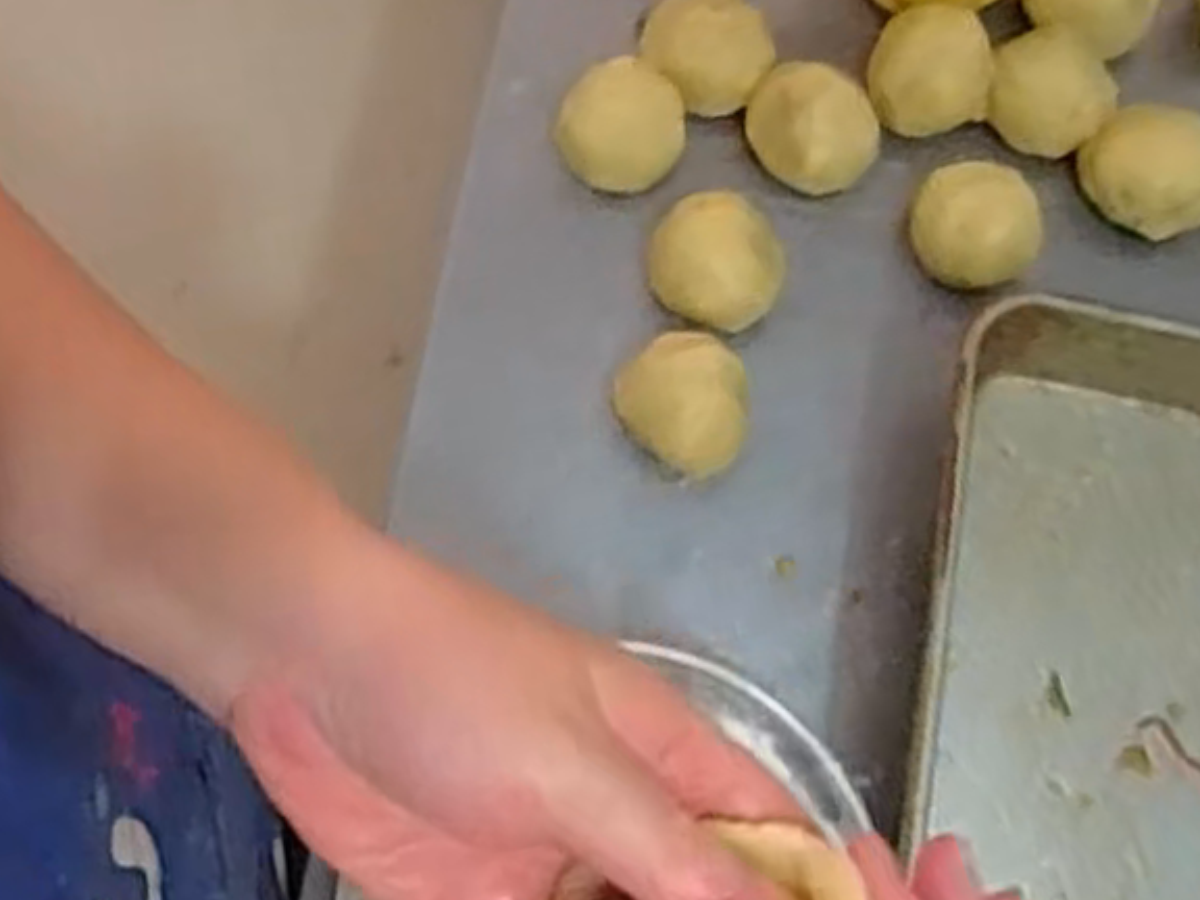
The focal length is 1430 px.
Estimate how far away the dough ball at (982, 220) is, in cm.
61.8
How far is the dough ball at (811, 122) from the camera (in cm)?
64.1
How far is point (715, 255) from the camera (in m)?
0.601
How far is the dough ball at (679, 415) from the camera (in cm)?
59.1
